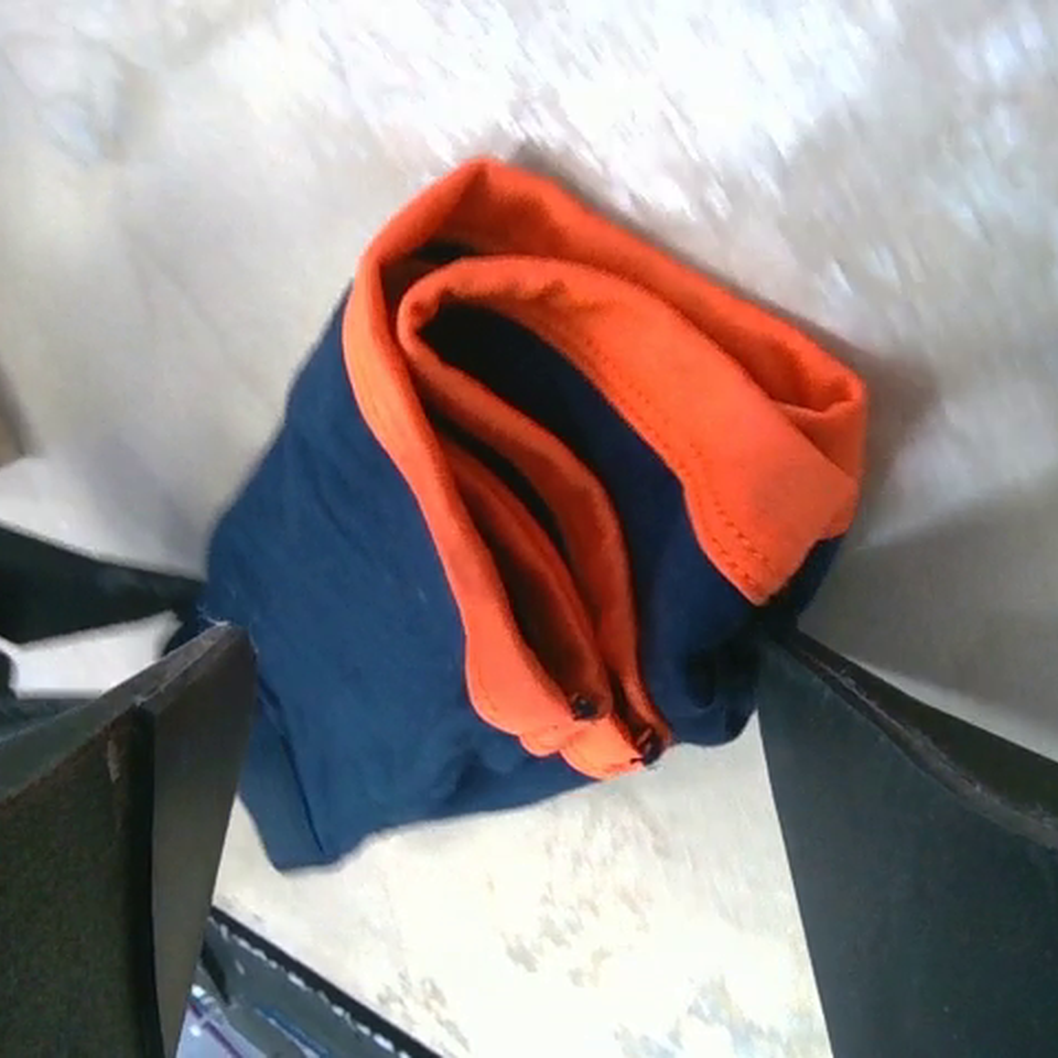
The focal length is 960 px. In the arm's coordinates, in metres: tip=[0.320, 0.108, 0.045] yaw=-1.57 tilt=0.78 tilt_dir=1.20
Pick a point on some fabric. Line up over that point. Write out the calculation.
Fabric: at (552, 490)
Spot straight below the gripper: (503, 642)
Gap right in the image ≈ -0.002 m
Gap up in the image ≈ 0.021 m
Image right, in the arm's axes = (cos(yaw), sin(yaw)) = (cos(-1.57), sin(-1.57)) = (0.001, -1.000)
Image up, in the arm's axes = (-sin(yaw), cos(yaw)) = (1.000, 0.001)
Move = gap right × image right + gap up × image up = -0.002 × (0.001, -1.000) + 0.021 × (1.000, 0.001) = (0.021, 0.002) m
Target = tip + move = (0.320, 0.108) + (0.021, 0.002) = (0.341, 0.110) m
Distance to move = √(0.021² + 0.002²) = 0.021 m
Lined up before moving (within 0.02 m)? 0.021 ≥ 0.02, so no
